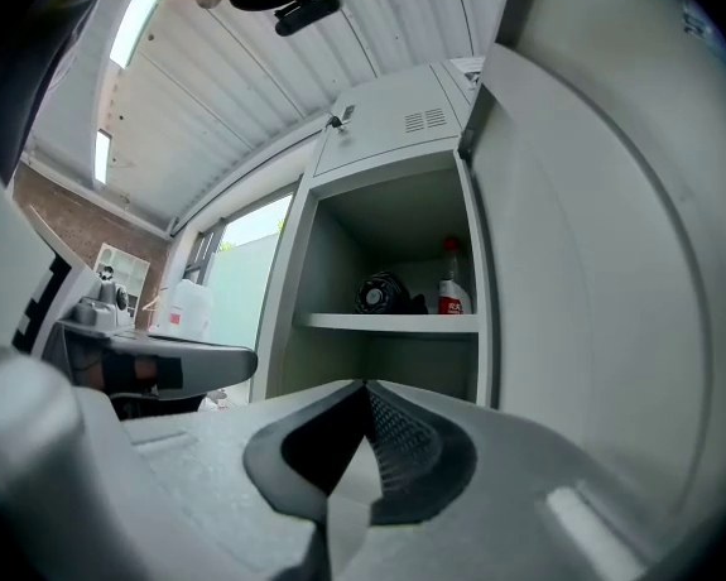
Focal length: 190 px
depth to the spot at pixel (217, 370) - 91mm
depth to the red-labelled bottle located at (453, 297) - 377mm
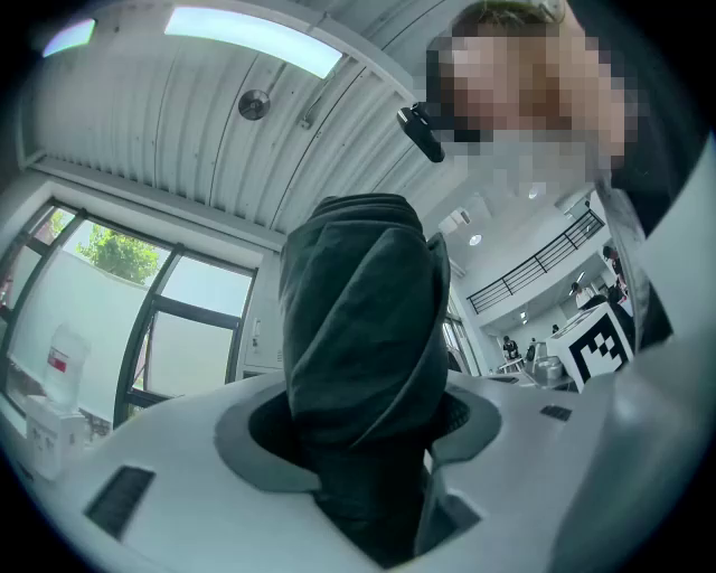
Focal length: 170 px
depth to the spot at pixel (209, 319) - 1240mm
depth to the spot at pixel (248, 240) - 1585mm
